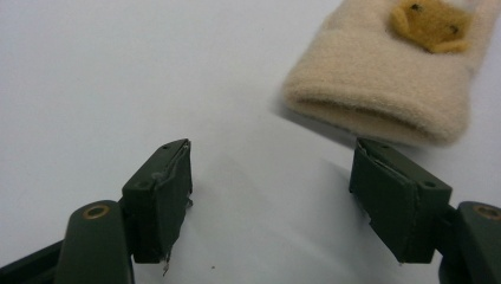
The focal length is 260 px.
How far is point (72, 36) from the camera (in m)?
0.17
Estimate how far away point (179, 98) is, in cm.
14.1
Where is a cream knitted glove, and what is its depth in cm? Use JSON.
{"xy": [385, 89], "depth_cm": 10.6}
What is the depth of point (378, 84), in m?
0.11
